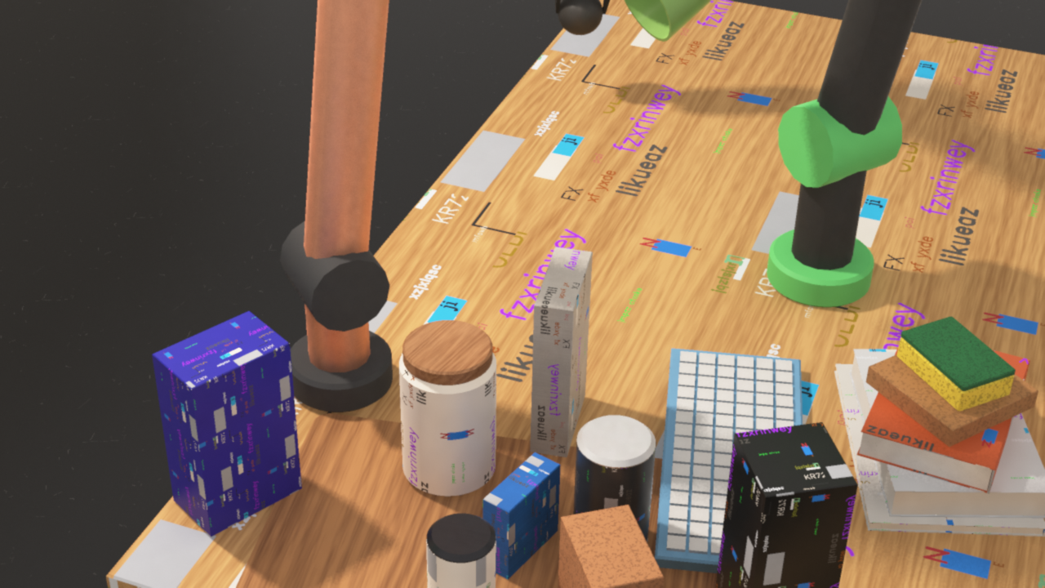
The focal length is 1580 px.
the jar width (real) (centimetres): 8
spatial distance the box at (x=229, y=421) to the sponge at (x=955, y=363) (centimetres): 64
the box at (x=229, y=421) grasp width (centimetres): 11
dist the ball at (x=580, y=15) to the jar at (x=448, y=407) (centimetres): 75
